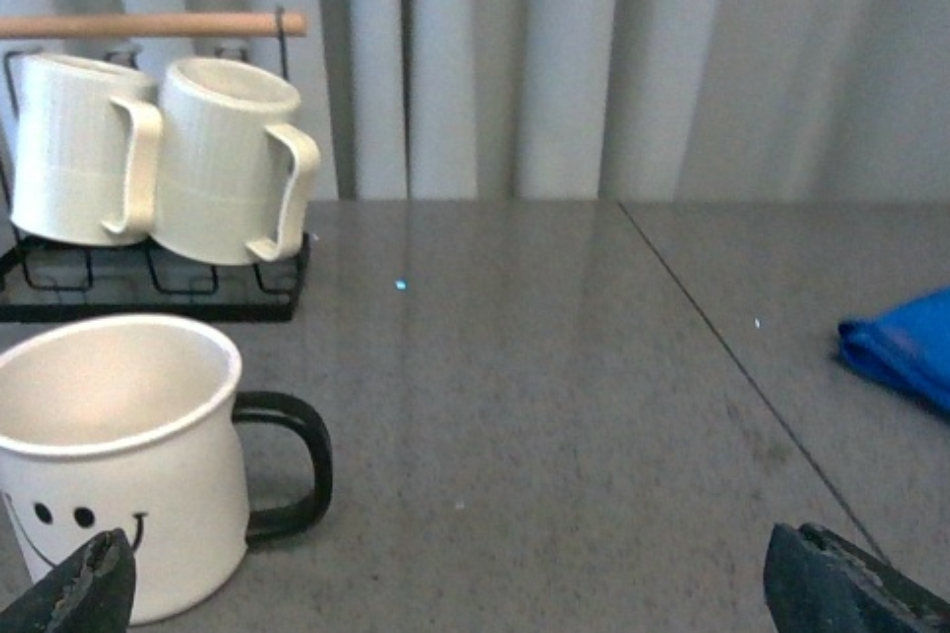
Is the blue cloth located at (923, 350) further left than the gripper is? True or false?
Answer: false
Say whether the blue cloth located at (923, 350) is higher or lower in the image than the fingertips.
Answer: The blue cloth located at (923, 350) is higher in the image.
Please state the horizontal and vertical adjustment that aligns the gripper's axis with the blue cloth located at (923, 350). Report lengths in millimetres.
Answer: To center the blue cloth located at (923, 350) on the tool axis, the gripper moves 295 mm to the right and 132 mm down.
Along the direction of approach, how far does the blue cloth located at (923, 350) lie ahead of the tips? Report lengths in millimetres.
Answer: Along the gripper's pointing direction, the blue cloth located at (923, 350) lies ahead of the fingertips by 294 mm.
